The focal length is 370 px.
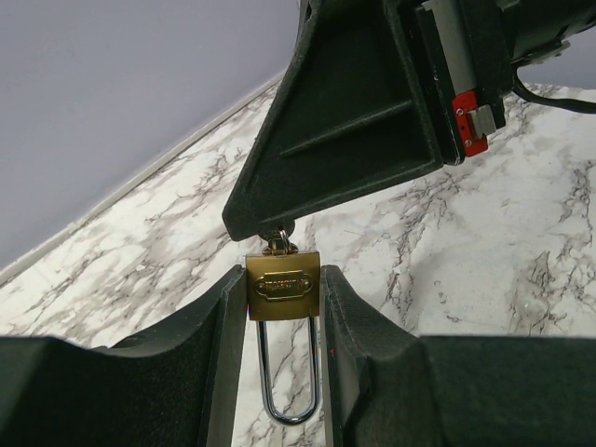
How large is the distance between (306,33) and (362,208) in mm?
299

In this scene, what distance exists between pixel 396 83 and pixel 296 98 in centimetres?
3.4

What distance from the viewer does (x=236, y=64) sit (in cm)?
65.1

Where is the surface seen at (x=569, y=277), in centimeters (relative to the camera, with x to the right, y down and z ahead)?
(22.2, 4.0, 29.9)

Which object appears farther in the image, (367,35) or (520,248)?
(520,248)

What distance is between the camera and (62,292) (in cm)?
41.2

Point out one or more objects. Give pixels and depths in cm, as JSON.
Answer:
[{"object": "brass padlock", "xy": [283, 287], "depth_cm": 14.2}, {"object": "shackle", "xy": [284, 391], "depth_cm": 28.4}]

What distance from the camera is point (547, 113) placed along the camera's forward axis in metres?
0.454

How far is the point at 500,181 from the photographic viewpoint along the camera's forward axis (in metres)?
0.390

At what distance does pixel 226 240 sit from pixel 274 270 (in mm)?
282

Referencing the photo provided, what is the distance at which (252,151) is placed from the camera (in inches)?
5.25

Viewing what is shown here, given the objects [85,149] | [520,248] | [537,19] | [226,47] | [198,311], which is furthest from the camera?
[226,47]

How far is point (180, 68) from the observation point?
57.2 cm

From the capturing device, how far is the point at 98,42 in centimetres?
47.2

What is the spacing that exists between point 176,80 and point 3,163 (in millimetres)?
264

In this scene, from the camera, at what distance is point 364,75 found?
0.126 metres

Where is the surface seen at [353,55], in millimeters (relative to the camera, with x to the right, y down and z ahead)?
(18, -59, 125)

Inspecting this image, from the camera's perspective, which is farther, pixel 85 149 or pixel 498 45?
pixel 85 149
